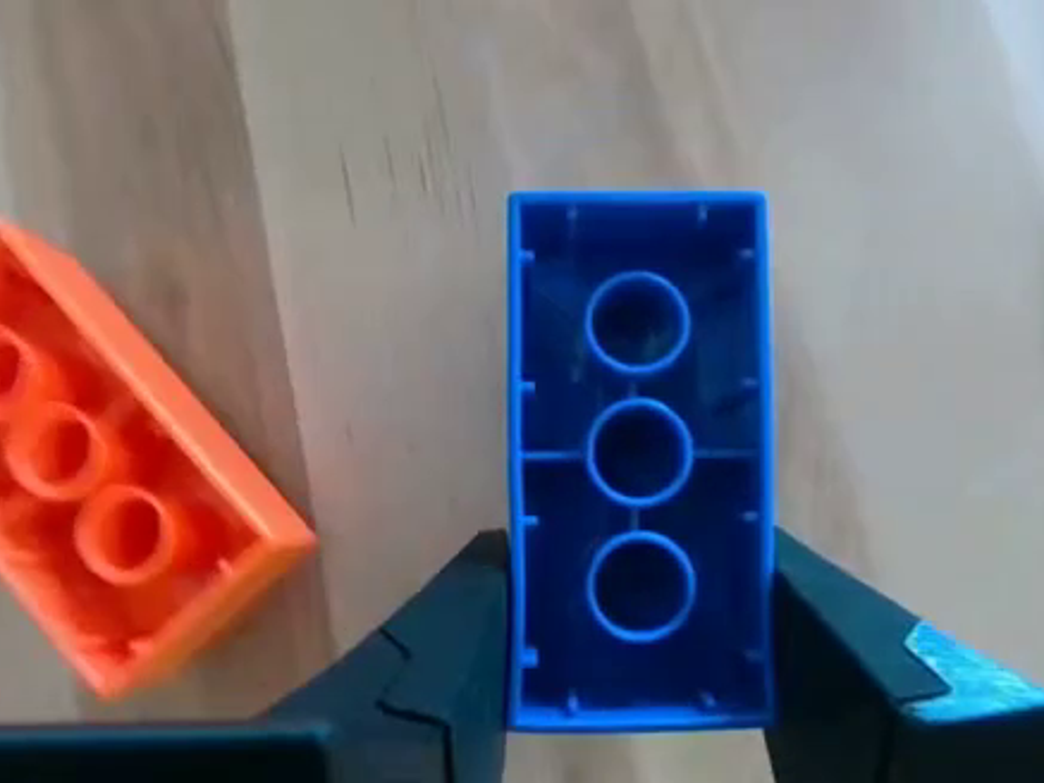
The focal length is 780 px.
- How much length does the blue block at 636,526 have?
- I make the blue block at 636,526 about 6.3 centimeters.
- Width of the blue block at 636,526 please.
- Close to 3.1 centimeters.
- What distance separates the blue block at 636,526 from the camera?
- 9.3 centimeters.
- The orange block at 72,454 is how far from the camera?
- Looks like 11.3 centimeters.
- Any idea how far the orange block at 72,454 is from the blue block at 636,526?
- Close to 8.3 centimeters.
